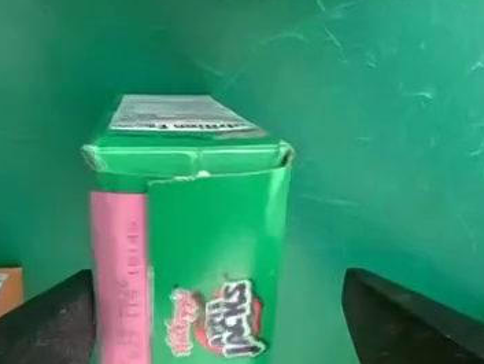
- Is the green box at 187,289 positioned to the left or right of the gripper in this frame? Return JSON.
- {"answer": "left"}
